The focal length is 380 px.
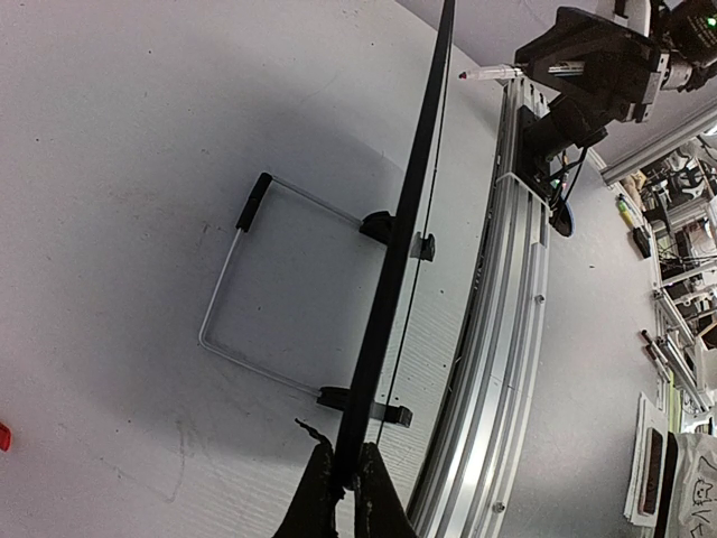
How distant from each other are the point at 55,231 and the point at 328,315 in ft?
0.73

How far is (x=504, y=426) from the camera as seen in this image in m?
0.33

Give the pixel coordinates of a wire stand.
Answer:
[255, 204]

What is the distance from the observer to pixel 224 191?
0.978 feet

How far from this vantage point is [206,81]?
32.8 centimetres

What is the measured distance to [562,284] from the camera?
18.75 inches

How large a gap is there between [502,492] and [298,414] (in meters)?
0.22

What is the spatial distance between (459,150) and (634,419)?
524 millimetres

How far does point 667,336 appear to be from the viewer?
603 millimetres

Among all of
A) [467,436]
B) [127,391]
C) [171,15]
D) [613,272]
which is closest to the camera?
[127,391]

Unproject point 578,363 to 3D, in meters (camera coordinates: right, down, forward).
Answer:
(0.308, 0.136, 0.436)

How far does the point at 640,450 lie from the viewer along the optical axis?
0.45 m

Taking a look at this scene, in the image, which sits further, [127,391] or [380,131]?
[380,131]

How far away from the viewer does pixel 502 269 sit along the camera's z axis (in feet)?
1.35

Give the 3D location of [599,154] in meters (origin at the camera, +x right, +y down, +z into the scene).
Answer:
(0.565, -0.243, 0.708)

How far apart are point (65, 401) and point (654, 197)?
6.664 ft

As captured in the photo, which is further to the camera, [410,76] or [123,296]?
[410,76]

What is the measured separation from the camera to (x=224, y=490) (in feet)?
0.72
